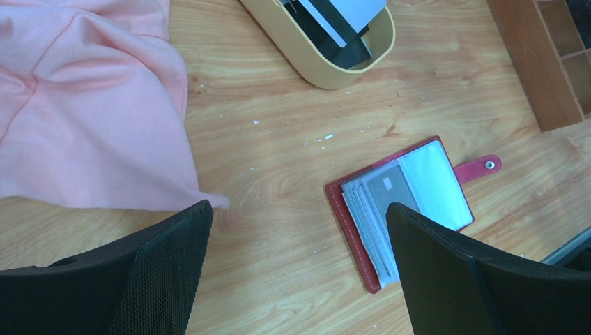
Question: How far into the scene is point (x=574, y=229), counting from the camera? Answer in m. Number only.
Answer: 0.420

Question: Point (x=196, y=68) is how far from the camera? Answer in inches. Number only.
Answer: 9.5

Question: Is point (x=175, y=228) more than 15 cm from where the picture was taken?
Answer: No

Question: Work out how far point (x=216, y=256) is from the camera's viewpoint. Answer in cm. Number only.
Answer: 22.1

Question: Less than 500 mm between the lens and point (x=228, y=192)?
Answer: Yes

